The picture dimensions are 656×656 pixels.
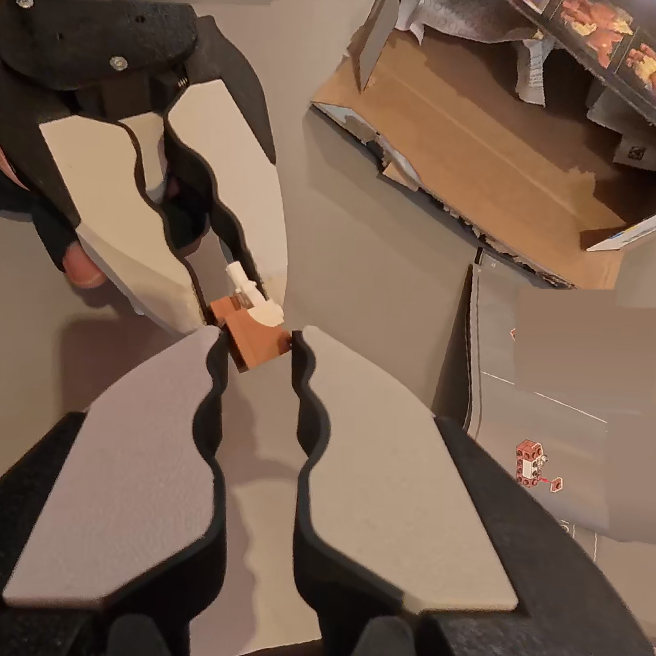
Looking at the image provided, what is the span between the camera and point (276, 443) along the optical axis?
0.916ft

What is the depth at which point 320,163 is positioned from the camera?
0.35 m

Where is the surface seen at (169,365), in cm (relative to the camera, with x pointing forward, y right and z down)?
(10.3, -3.6, 0.9)

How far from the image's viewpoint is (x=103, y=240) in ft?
0.48

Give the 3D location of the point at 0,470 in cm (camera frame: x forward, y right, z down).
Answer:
(22.2, -16.8, 7.3)

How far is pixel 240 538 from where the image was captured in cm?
25.5

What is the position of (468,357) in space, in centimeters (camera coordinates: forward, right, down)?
(31.5, 8.2, 2.0)

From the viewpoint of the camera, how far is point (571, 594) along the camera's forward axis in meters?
0.07

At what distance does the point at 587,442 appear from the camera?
1.014 ft

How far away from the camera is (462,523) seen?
0.247 feet

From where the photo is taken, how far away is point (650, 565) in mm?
343

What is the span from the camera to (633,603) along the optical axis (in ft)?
1.08
